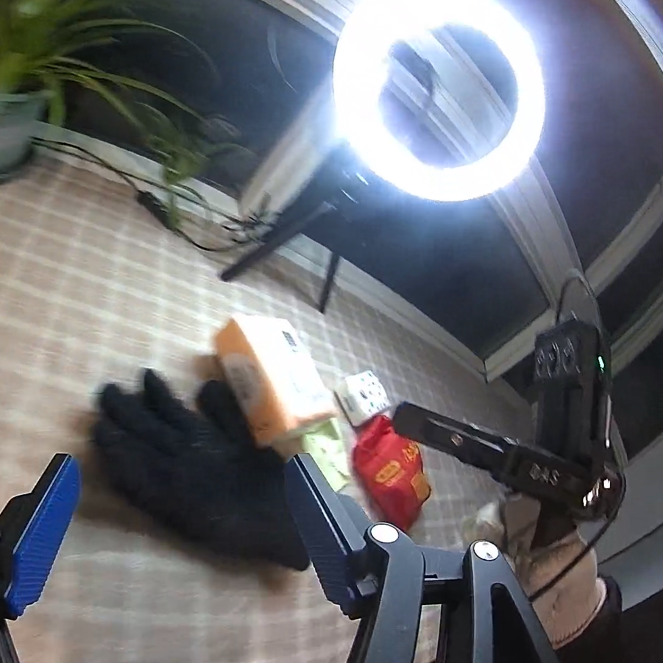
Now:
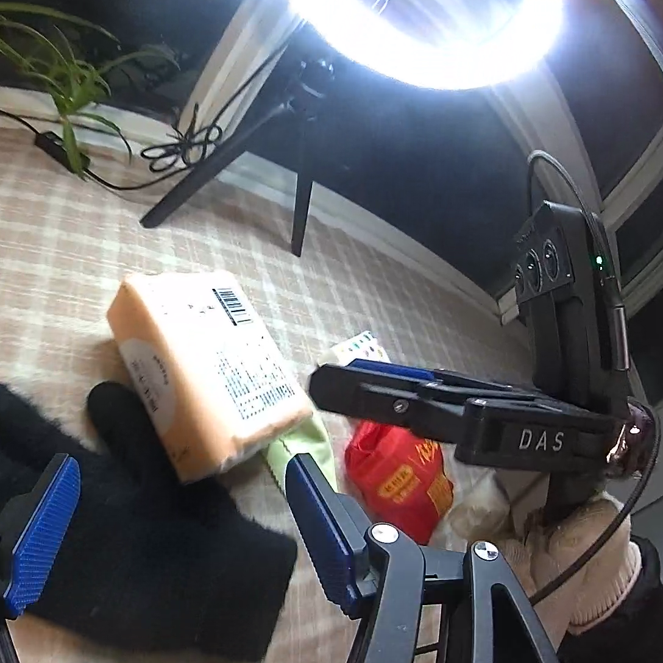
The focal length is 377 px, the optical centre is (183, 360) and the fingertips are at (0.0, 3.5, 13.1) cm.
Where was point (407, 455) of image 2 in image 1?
[396, 454]
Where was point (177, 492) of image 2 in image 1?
[253, 452]
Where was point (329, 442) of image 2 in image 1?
[342, 441]
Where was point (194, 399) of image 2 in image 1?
[274, 395]
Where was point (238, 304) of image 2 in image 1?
[294, 343]
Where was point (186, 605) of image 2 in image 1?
[261, 522]
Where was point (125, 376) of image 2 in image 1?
[224, 377]
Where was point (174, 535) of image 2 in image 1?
[252, 478]
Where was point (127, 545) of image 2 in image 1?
[226, 480]
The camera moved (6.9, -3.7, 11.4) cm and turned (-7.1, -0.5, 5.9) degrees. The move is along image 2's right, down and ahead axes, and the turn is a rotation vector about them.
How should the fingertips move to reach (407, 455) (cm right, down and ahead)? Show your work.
Same point in image 1: (396, 454)
Lens distortion: large, but it has little effect on this depth
With the camera's turn undone = (396, 454) rotated by (7.1, 0.5, -5.9) degrees = (402, 384)
Shift in y = 384 - 455 = -71 px
Pixels from centre = 384 - 360 = 24 px
Depth = (focal length * move down - pixels from centre * move ahead) / shift = (377 * (-3.7) - 24 * 11.4) / (-71) = (-1394.9 - 273.6) / (-71) = -1668.5 / (-71) = 23.5 cm
Right of the camera: about 16.5 cm
Down from the camera: about 7.0 cm
From the fingertips = (right, down, depth) - fingertips = (16.5, 7.0, 23.5) - (0.0, 3.5, 13.1) = (16.5, 3.5, 10.4) cm
Between the fingers? no
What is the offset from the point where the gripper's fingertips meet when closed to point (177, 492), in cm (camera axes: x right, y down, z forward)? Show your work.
Same point in image 1: (253, 452)
Lens distortion: small
With the camera's turn undone = (253, 452) rotated by (7.1, 0.5, -5.9) degrees = (261, 396)
Shift in y = 396 - 492 = -96 px
Pixels from centre = 396 - 360 = 36 px
Depth = (focal length * move down - pixels from centre * move ahead) / shift = (377 * (-3.7) - 36 * 11.4) / (-96) = (-1394.9 - 410.4) / (-96) = -1805.3 / (-96) = 18.8 cm
Right of the camera: about -0.3 cm
Down from the camera: about 6.9 cm
From the fingertips = (right, down, depth) - fingertips = (-0.3, 6.9, 18.8) - (0.0, 3.5, 13.1) = (-0.3, 3.4, 5.7) cm
Between the fingers? no
